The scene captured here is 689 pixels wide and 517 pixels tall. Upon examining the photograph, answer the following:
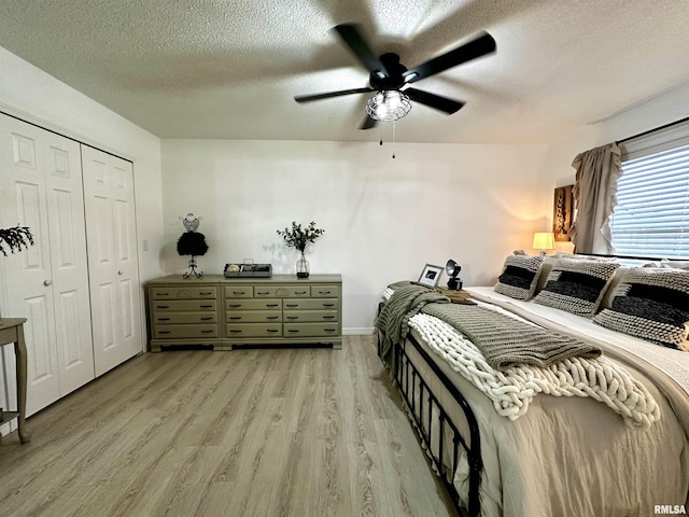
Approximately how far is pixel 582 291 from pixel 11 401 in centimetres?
404

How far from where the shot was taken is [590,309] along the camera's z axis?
1.97 meters

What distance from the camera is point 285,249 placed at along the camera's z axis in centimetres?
359

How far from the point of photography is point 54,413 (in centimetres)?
204

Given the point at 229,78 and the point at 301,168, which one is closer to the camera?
the point at 229,78

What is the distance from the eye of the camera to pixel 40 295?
2.02 meters

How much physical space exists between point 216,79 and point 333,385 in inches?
103

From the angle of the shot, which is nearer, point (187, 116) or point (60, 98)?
point (60, 98)

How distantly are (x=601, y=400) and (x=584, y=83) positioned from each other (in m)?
2.37

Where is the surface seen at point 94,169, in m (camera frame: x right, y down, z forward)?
(-2.22, -0.79, 2.48)

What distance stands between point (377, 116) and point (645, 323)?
6.91ft

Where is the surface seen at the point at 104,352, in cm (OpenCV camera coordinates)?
(-222, 87, 259)

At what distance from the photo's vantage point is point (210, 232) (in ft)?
11.6

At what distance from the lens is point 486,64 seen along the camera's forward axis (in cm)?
192

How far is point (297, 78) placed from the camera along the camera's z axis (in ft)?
6.86

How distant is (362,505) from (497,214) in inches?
137

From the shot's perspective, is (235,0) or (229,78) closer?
(235,0)

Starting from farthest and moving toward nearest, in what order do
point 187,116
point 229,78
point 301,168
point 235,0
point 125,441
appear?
point 301,168 → point 187,116 → point 229,78 → point 125,441 → point 235,0

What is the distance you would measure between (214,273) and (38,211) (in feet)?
5.70

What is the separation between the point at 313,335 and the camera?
10.5ft

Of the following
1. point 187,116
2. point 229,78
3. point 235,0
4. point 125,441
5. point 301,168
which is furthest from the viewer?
point 301,168

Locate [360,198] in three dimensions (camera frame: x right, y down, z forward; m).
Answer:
(0.20, -0.77, 3.58)

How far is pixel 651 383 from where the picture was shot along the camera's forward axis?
3.79ft
